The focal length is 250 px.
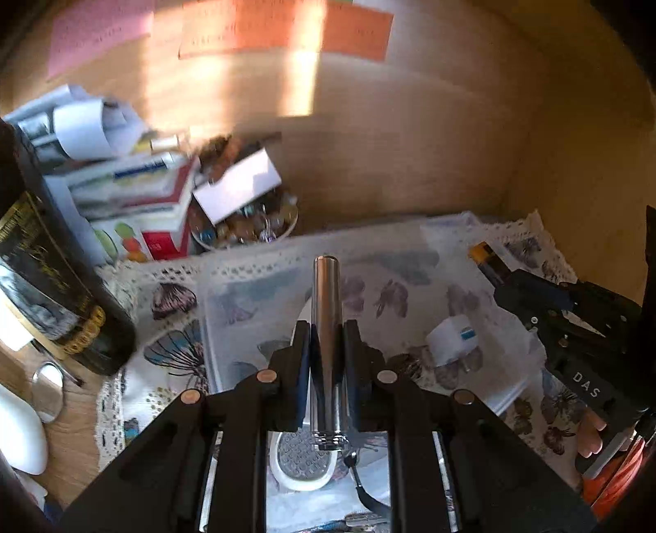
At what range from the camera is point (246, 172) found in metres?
0.19

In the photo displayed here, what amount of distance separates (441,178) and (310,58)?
9.92 inches

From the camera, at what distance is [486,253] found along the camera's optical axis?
16.2 cm

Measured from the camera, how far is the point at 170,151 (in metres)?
0.14

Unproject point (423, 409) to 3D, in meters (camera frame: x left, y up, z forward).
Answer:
(-0.028, -0.042, 0.061)

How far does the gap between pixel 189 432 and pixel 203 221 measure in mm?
189

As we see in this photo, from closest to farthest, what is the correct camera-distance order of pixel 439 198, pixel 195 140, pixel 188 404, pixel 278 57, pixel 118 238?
pixel 188 404 < pixel 118 238 < pixel 278 57 < pixel 195 140 < pixel 439 198

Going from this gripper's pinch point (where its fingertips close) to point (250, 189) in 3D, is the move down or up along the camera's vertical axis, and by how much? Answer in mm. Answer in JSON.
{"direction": "up", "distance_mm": 98}

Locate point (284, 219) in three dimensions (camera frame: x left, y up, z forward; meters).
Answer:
(0.041, 0.042, 0.232)

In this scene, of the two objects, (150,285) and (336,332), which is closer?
(336,332)

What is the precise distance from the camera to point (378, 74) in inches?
8.22

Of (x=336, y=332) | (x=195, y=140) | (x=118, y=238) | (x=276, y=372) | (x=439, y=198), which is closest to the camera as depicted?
(x=276, y=372)

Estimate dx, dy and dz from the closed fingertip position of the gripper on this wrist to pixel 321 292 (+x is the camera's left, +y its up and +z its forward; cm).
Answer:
(0.4, 2.0, 0.4)

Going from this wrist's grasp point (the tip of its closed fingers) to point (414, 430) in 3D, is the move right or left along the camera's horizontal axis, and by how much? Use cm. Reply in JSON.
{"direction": "right", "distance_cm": 2.3}

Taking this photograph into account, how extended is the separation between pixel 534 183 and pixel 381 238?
0.32 meters

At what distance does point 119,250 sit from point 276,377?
0.17 metres

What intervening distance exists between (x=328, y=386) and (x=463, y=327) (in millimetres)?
128

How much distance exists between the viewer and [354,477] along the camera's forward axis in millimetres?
122

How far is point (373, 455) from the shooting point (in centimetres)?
13.5

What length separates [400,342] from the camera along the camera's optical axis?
0.671 ft

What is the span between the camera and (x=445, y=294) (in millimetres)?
249

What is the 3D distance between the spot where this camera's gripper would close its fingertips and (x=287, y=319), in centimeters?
8.4

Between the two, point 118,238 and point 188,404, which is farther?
point 118,238

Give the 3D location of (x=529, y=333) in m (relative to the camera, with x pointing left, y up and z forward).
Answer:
(-0.240, -0.081, 0.220)

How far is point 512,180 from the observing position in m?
0.36

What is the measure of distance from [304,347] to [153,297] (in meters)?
0.17

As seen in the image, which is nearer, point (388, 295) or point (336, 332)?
point (336, 332)
